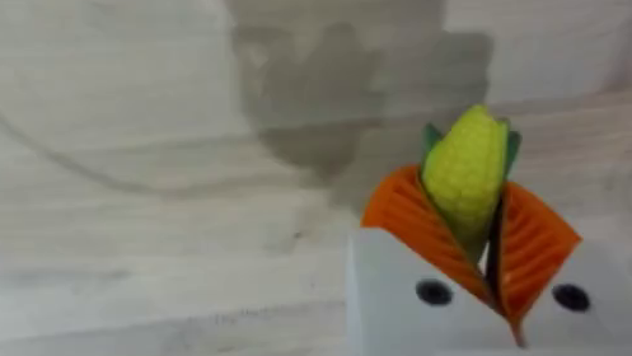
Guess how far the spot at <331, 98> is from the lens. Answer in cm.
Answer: 22.5
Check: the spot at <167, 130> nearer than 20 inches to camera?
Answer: yes
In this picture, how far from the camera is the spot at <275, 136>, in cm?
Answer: 23.2
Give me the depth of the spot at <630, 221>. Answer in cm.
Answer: 28.6
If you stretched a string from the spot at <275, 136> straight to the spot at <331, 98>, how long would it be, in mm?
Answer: 34
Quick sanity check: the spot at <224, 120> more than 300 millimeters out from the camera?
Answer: no
